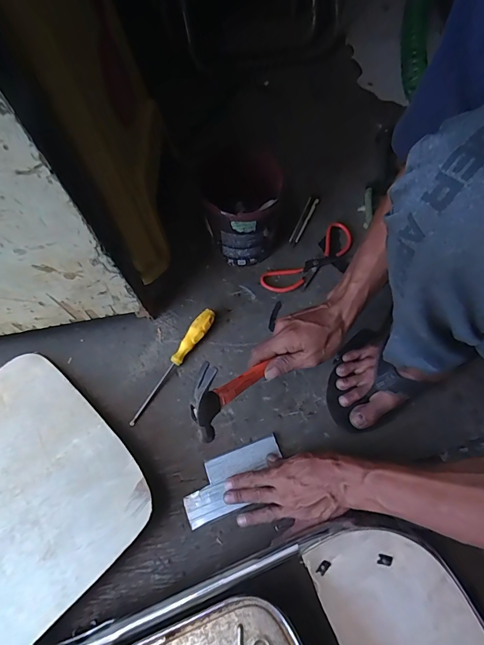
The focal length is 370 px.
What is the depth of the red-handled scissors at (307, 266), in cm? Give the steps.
Opposite edges: (268, 290), (350, 231)
Physical size across the line of sight ≈ 19.1 cm
Apparent size = √((350 − 268)² + (290 − 231)²) = 101 px
Depth = focal length × physical size ÷ apparent size = 370 × 19.1 ÷ 101 = 70.0 cm
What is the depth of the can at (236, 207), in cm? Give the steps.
Opposite edges: (235, 147), (235, 266)
Physical size across the line of sight ≈ 21.5 cm
Apparent size = 266 − 147 = 119 px
Depth = focal length × physical size ÷ apparent size = 370 × 21.5 ÷ 119 = 66.8 cm
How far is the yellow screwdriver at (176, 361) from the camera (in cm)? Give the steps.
Opposite edges: (212, 310), (129, 425)
Physical size across the line of sight ≈ 23.4 cm
Apparent size = √((212 − 129)² + (425 − 310)²) = 142 px
Depth = focal length × physical size ÷ apparent size = 370 × 23.4 ÷ 142 = 61.0 cm
